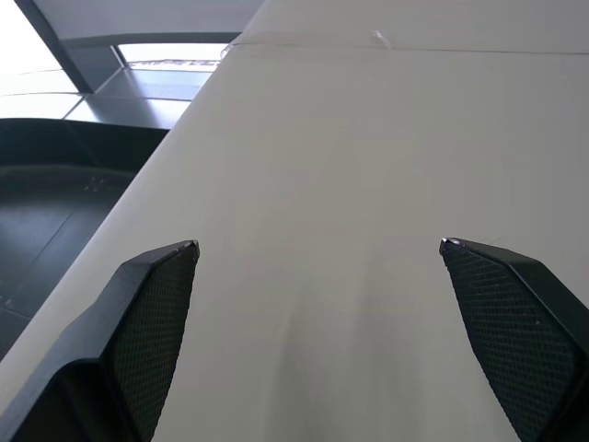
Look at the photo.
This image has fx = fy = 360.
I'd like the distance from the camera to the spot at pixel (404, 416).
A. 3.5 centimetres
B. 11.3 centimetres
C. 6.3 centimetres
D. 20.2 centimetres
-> B
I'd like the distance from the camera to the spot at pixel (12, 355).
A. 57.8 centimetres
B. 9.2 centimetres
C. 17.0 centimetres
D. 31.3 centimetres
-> C
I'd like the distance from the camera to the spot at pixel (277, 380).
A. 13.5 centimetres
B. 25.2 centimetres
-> A
